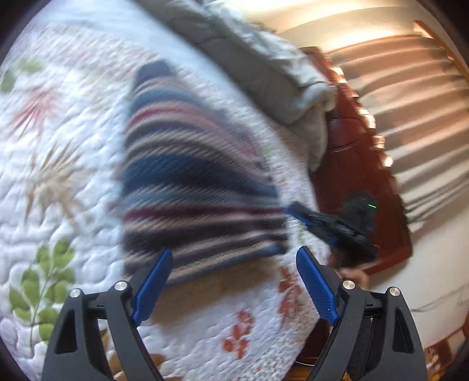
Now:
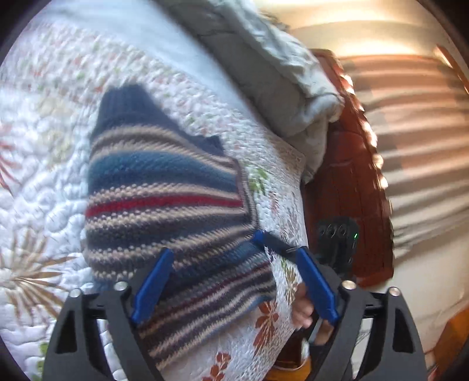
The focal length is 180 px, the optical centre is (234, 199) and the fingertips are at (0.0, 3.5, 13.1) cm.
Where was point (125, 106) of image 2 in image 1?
[155, 74]
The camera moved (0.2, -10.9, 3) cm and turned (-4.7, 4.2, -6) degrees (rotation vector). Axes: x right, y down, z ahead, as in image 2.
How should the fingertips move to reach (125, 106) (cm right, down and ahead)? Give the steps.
Same point in image 1: (155, 74)
Lens distortion: too large to triangulate
Estimated depth ≈ 12.8 cm
Right of the camera ≈ -10.1 cm
Down from the camera ≈ -8.6 cm
Offset = (right, down, depth) - fingertips = (-10.1, -8.6, 12.8) - (0.0, 3.5, 13.1) = (-10.1, -12.1, -0.3) cm
Between the fingers? no
